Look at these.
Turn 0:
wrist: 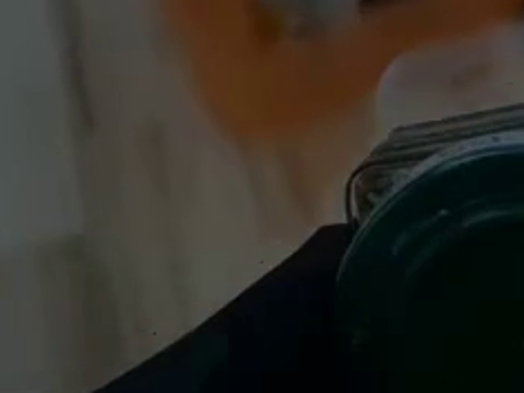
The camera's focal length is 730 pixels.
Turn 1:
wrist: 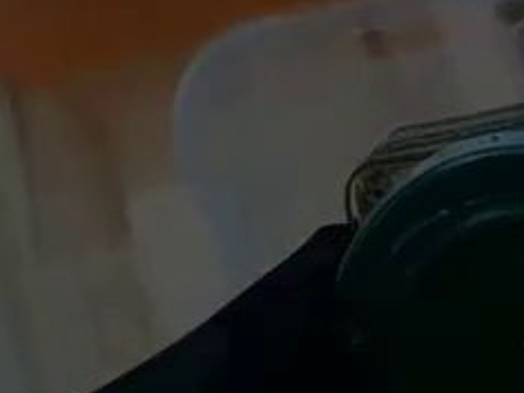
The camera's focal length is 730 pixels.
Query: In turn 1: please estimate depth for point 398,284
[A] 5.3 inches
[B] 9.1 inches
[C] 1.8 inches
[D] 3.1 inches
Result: D
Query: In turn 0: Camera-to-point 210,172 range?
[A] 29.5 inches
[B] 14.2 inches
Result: B
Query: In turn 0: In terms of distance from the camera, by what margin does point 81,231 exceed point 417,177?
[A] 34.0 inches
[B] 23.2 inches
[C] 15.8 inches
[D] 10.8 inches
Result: D
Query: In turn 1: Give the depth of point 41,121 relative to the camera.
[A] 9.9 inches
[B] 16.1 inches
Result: A
